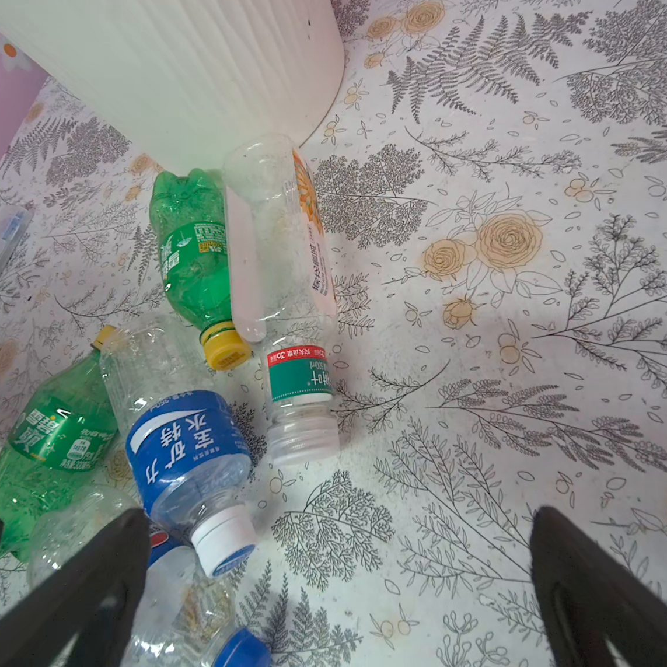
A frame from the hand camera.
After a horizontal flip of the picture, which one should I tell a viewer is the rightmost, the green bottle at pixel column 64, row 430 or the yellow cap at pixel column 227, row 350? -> the green bottle
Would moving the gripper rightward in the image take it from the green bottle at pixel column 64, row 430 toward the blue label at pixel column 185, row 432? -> yes
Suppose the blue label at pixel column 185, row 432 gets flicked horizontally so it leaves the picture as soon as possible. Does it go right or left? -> left
